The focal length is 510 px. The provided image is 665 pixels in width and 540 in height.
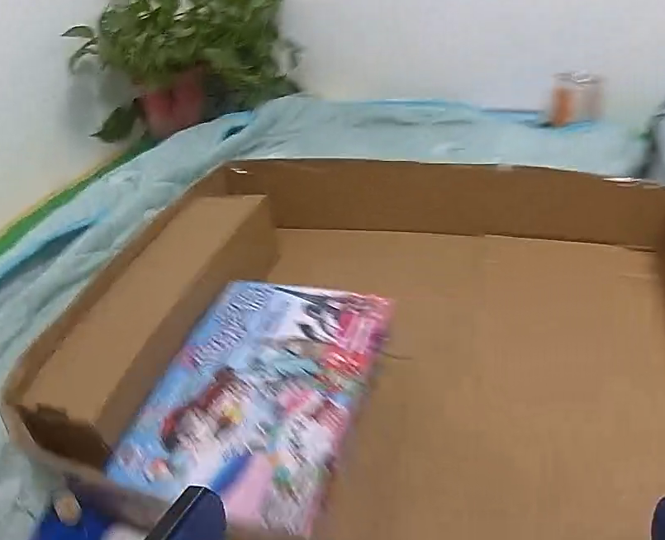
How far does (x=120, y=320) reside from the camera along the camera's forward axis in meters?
0.312

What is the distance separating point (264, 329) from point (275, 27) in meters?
0.774

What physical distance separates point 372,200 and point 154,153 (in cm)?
41.4

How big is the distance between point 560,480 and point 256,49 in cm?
88.3

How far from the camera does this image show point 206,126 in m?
0.792

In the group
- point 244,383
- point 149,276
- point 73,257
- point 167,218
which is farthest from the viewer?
point 73,257

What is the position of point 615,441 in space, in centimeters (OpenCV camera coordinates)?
(16.2, 9.8, 24.5)

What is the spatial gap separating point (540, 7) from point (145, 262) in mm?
779

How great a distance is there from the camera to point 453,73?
34.83 inches

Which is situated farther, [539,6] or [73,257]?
[539,6]

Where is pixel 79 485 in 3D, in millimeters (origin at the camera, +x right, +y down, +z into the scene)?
(-134, 101, 216)

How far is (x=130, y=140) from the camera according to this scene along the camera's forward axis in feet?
3.230

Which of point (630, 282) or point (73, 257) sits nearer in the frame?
point (630, 282)

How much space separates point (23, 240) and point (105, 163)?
1.458 feet

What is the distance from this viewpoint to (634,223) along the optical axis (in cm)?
38.5

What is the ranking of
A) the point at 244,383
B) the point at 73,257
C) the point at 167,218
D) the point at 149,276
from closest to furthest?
the point at 244,383, the point at 149,276, the point at 167,218, the point at 73,257

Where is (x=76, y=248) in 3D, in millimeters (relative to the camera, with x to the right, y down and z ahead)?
(-291, -31, 516)

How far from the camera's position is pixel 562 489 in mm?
229

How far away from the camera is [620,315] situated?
0.331 meters

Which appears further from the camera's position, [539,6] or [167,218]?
[539,6]

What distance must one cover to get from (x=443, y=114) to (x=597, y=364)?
0.612 metres

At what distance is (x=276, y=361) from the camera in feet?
0.974

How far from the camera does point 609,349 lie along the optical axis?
30.5 cm
